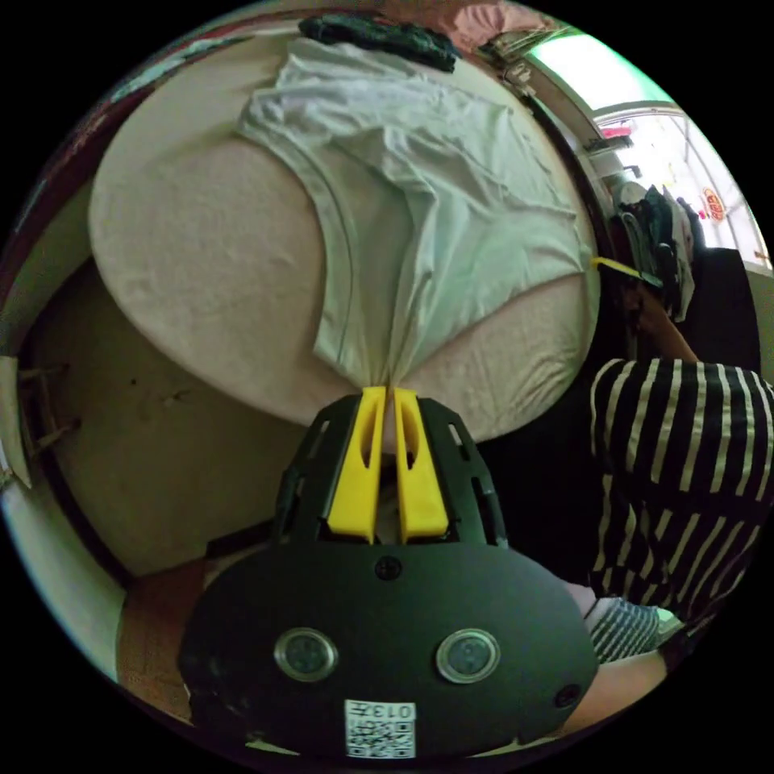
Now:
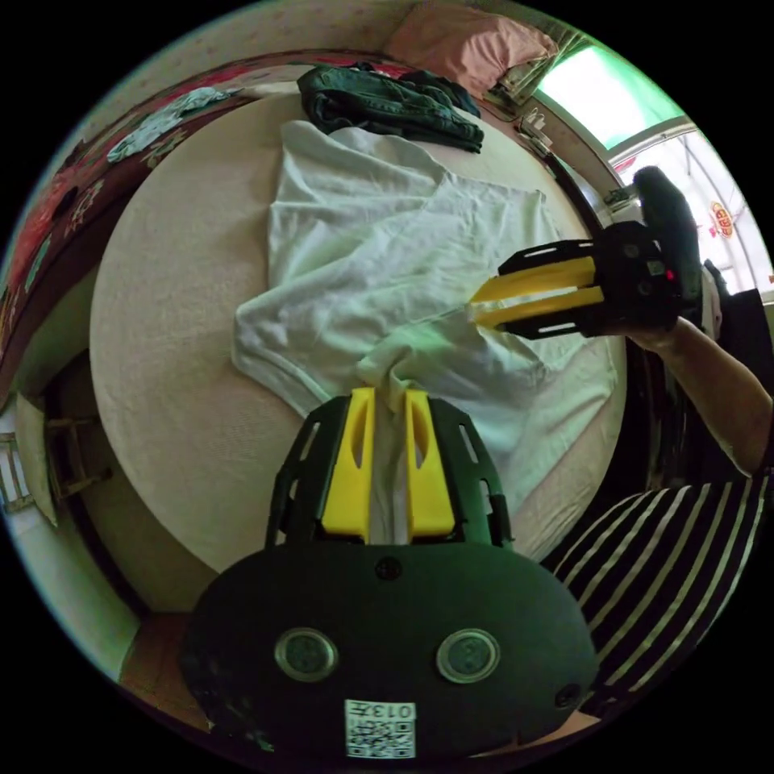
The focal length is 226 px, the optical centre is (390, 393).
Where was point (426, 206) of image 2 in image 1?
[397, 83]
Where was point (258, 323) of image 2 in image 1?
[263, 106]
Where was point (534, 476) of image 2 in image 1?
[513, 288]
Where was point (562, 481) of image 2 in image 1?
[545, 320]
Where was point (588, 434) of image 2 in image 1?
[565, 292]
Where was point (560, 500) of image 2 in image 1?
[546, 343]
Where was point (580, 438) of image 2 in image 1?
[556, 288]
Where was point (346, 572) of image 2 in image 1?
on the gripper
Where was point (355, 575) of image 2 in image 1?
on the gripper
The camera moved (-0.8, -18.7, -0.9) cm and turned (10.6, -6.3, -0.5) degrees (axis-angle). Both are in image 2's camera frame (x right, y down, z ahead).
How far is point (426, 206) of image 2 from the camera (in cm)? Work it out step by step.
In image 1: (397, 83)
Lens distortion: too large to triangulate
Estimated depth ≈ 20.1 cm
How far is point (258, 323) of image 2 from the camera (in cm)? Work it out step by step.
In image 1: (263, 106)
Lens distortion: too large to triangulate
Estimated depth ≈ 13.6 cm
